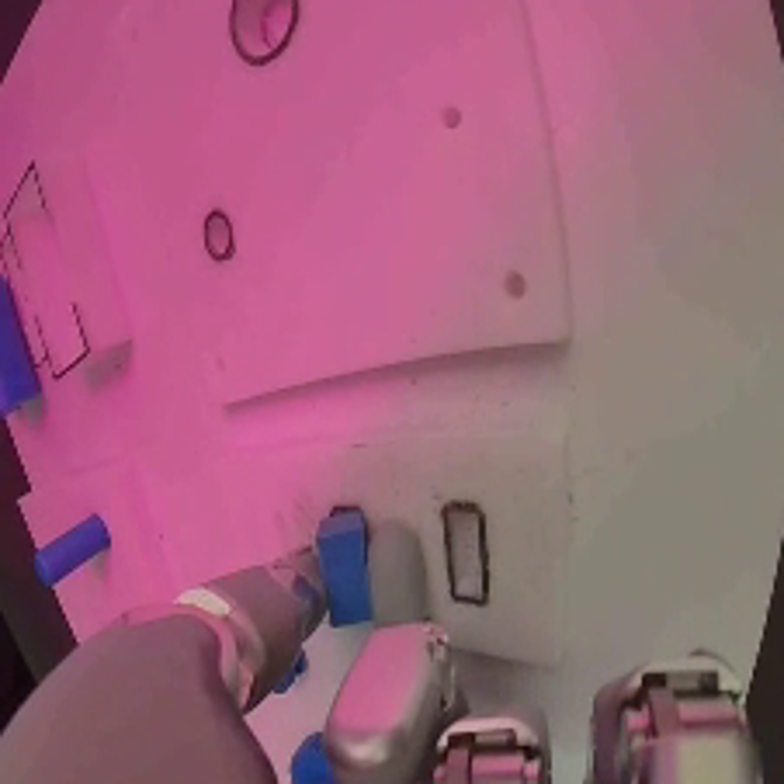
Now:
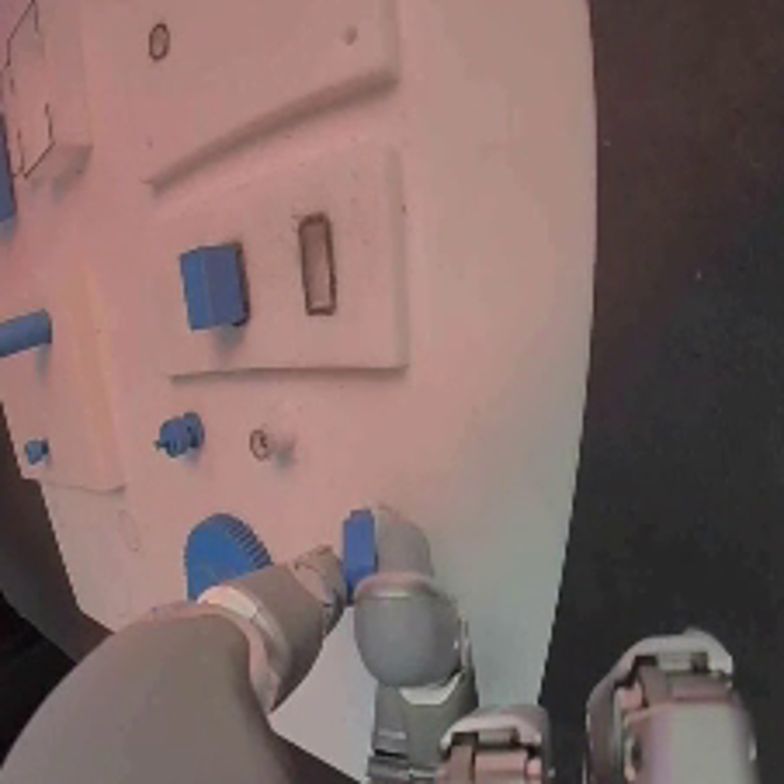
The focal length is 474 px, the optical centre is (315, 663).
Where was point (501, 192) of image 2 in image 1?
[685, 497]
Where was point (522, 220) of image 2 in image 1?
[704, 529]
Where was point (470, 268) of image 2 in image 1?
[641, 572]
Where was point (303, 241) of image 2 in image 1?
[447, 524]
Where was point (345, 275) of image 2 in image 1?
[501, 570]
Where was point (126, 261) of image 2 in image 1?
[197, 480]
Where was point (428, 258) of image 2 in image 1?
[595, 555]
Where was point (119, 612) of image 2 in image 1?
out of view
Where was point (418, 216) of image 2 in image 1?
[586, 510]
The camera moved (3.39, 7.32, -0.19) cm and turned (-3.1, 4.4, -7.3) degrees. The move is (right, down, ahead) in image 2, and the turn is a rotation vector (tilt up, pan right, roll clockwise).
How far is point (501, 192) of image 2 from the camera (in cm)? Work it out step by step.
Match in image 1: (685, 497)
Lens distortion: too large to triangulate
Depth ≈ 9.4 cm
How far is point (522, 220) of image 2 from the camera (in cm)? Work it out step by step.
Match in image 1: (704, 529)
Lens distortion: too large to triangulate
Depth ≈ 9.5 cm
